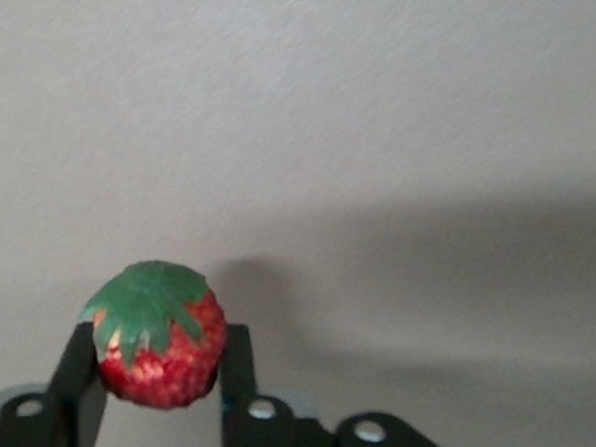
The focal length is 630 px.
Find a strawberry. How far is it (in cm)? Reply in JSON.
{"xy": [157, 316], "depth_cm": 13.6}
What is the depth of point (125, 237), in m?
0.19
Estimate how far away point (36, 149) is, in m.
0.20
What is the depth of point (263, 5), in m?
0.18
